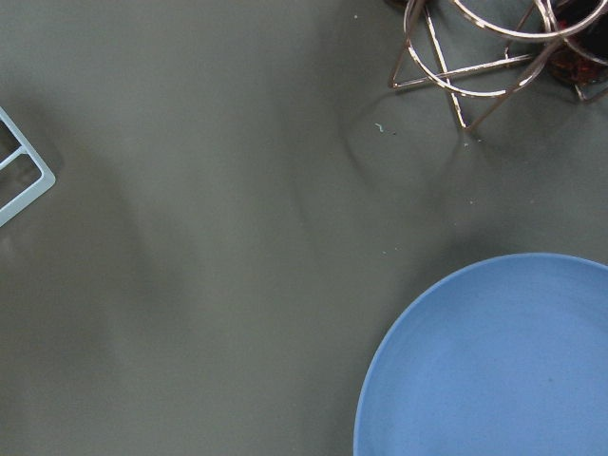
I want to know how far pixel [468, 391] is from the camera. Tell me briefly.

Close to 0.277 meters.

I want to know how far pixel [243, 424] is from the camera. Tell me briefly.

Close to 0.277 meters.

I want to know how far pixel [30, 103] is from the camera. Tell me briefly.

Close to 0.311 meters.

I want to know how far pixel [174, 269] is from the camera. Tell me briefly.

Close to 0.293 meters.

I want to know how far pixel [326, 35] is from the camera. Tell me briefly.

Close to 0.321 meters.

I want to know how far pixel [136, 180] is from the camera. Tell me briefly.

Close to 0.302 meters.

